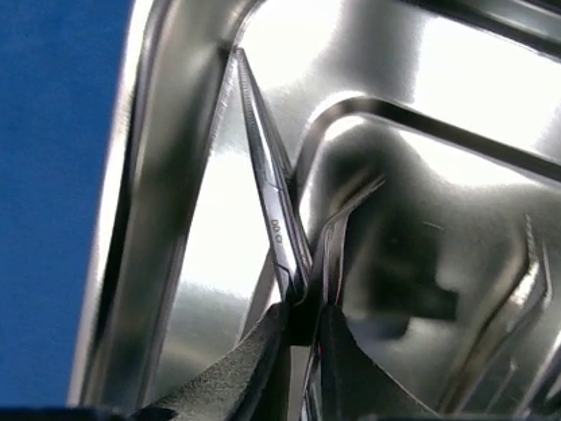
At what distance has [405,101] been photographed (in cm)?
13.4

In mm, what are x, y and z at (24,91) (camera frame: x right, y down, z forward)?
(-68, -32, 151)

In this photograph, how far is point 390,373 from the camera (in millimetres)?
157

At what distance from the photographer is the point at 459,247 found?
0.469 feet

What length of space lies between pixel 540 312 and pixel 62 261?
0.466 ft

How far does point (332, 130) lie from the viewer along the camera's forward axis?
0.139 m

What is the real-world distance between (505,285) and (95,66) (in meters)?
0.126

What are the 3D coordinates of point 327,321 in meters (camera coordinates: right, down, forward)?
(0.011, 0.026, 0.124)

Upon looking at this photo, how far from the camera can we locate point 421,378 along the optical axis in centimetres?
15.6

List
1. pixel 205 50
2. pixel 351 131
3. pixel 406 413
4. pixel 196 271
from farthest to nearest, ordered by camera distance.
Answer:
pixel 196 271, pixel 351 131, pixel 205 50, pixel 406 413

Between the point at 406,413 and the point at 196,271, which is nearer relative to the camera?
the point at 406,413

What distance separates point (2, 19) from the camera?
14.6 centimetres

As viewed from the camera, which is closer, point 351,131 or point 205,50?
point 205,50

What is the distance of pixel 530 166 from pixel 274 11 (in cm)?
7.5

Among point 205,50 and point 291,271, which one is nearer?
point 205,50

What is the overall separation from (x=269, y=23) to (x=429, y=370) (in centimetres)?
10.7

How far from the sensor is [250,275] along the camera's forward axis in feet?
0.510

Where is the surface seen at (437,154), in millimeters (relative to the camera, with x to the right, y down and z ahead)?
(41, -15, 137)

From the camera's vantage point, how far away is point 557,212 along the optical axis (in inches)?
5.33

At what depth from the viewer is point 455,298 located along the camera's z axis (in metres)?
0.147

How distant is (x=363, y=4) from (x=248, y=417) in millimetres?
99

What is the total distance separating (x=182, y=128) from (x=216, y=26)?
23 millimetres

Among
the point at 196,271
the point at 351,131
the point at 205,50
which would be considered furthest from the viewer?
the point at 196,271
